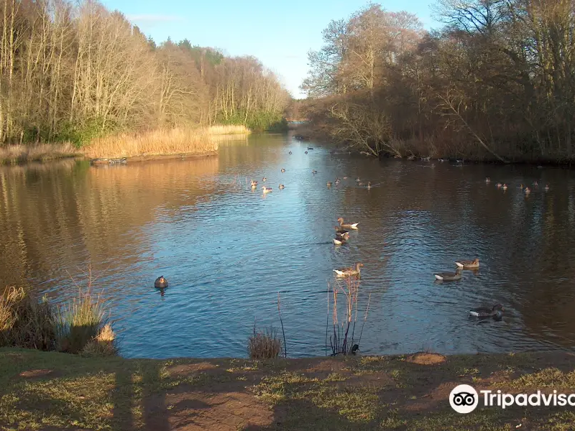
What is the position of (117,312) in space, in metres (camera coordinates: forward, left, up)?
(11.77, 3.67, -2.08)

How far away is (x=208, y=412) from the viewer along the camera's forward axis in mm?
5250

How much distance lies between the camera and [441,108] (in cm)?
4072

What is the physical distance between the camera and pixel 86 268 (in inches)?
598

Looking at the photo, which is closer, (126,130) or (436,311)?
(436,311)

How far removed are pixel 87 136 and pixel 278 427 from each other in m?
48.6

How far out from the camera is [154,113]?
5537 cm

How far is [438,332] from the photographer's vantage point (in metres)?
10.3

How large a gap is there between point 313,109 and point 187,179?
24024 millimetres

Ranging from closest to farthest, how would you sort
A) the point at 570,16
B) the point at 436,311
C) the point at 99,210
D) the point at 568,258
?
the point at 436,311 → the point at 568,258 → the point at 99,210 → the point at 570,16

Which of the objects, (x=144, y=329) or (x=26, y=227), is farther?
(x=26, y=227)

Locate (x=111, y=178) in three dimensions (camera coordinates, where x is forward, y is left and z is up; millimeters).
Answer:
(34969, 11256, 2372)

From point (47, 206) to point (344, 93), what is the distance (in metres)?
30.6

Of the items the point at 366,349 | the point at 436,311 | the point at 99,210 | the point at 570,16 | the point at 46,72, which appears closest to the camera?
the point at 366,349

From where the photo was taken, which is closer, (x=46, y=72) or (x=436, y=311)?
(x=436, y=311)

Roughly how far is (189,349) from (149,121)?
157ft

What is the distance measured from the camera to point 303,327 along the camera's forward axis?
35.1 ft

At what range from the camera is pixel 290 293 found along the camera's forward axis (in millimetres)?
12828

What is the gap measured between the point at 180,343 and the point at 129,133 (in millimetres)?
43706

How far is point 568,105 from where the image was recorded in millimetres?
31406

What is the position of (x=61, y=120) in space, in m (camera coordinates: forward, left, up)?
(48.50, 20.08, 8.46)

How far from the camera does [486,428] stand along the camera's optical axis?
4.75 m

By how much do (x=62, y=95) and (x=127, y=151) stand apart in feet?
29.5
